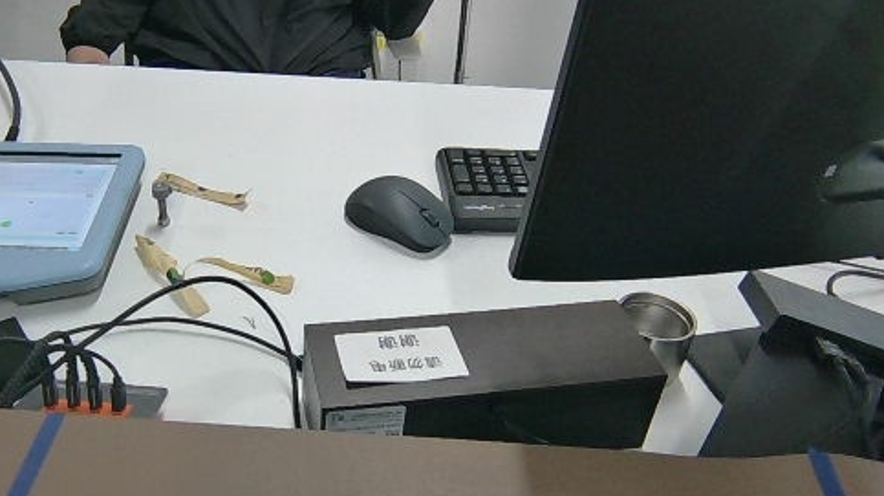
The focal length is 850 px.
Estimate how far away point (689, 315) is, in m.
0.62
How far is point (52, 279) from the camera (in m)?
0.66
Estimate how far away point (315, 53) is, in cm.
149.3
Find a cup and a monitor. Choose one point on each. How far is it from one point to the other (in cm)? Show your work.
Cup: pixel (667, 324), depth ≈ 62.7 cm
Monitor: pixel (731, 132), depth ≈ 45.2 cm
Difference across the image ≈ 11.9 cm
Depth difference = 62.7 − 45.2 = 17.5 cm
Total distance = √(difference across the image² + depth difference²) = √(11.9² + 17.5²) = 21.2 cm
